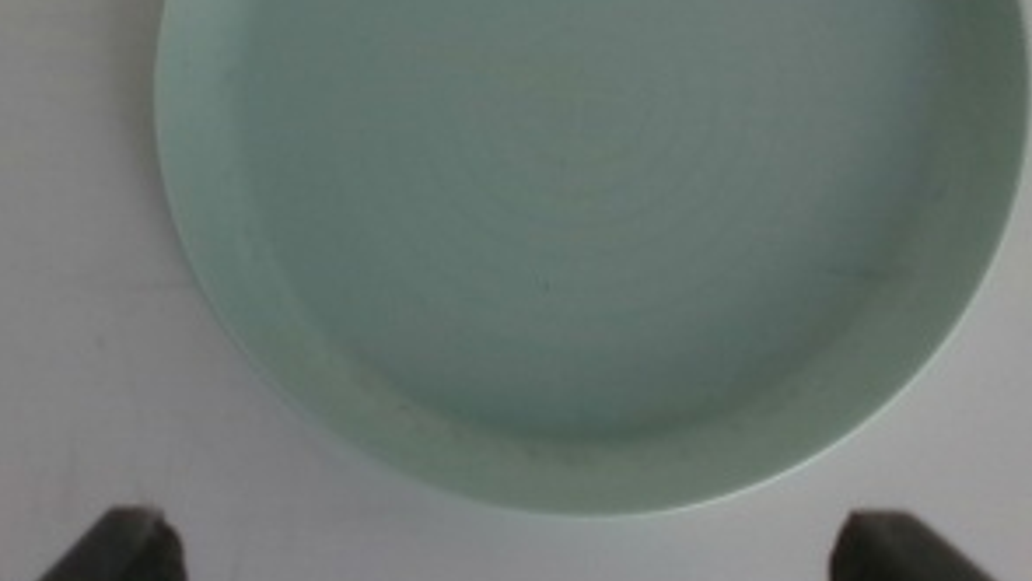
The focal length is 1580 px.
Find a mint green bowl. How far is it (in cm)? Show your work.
Pixel: (592, 78)
Edge pixels: (159, 91), (1026, 91)
Size in pixels = 1026 - 159 = 867 px
Actual size ~ 18.6 cm
Depth = focal length * actual size / size in pixels = 1580 * 18.6 / 867 = 33.9 cm
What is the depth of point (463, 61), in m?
0.36
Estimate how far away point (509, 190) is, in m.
0.35
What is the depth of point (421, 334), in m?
0.35
